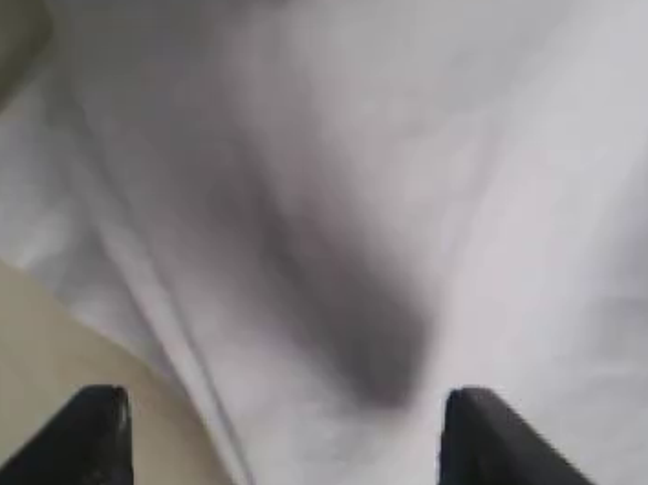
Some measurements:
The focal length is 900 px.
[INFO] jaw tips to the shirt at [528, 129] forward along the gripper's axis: 4.5 centimeters
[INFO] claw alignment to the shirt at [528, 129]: right by 4.2 centimeters, then up by 3.0 centimeters
